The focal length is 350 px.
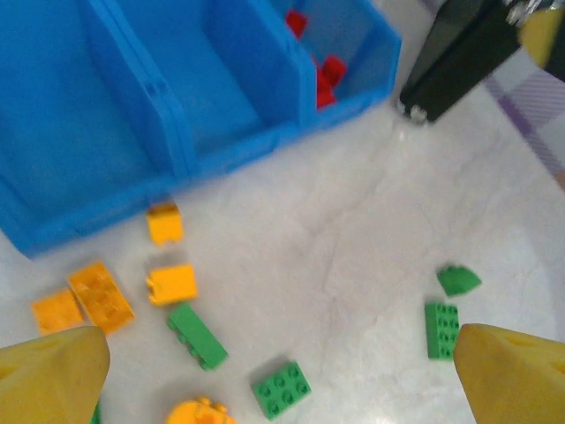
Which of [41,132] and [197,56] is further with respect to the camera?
[197,56]

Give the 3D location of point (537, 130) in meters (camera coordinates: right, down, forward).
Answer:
(0.489, -0.156, 0.645)

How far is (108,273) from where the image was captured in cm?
31.9

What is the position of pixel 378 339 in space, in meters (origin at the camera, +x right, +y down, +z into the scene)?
(0.115, 0.144, 0.392)

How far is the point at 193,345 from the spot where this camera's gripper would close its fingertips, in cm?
24.3

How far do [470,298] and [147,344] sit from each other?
1.294 feet

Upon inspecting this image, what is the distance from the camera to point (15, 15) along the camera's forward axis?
0.337 metres

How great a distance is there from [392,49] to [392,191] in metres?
0.181

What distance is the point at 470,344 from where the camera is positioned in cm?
8.7

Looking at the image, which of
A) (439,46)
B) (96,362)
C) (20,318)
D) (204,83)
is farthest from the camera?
(439,46)

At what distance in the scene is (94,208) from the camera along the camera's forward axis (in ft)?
0.987

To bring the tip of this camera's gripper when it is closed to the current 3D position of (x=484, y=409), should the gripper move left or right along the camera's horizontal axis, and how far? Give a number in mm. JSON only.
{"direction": "right", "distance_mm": 49}

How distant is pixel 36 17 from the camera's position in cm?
34.6

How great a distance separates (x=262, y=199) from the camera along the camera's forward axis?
41.6cm

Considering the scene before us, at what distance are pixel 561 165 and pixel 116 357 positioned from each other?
0.774 m

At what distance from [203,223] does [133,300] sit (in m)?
0.106

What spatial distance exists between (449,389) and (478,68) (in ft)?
1.268

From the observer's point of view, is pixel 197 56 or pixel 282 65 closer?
pixel 282 65

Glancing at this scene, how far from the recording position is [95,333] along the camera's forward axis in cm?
8.9

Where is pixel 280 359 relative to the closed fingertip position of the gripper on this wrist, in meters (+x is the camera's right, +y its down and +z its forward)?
(0.002, 0.115, 0.262)

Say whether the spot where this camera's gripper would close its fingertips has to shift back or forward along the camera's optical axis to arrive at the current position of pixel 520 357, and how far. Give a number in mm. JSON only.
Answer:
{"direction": "back", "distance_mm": 23}

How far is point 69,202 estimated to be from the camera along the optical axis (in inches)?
13.67

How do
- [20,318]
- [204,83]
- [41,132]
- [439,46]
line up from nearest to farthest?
[20,318]
[41,132]
[204,83]
[439,46]

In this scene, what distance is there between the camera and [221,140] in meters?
0.421

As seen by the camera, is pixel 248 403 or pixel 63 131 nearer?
pixel 248 403

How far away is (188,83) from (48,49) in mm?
153

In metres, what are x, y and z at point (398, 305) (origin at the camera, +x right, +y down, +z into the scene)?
(0.146, 0.111, 0.416)
